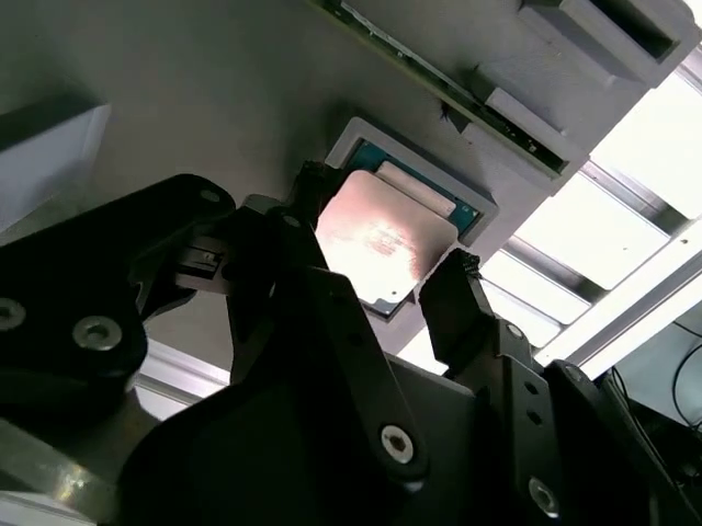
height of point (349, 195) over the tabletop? 1.7 cm
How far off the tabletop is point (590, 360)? 0.0 cm
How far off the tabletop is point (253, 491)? 11.4 cm
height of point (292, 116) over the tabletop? 0.0 cm
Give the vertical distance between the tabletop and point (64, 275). 8.7 cm
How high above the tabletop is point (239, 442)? 10.7 cm
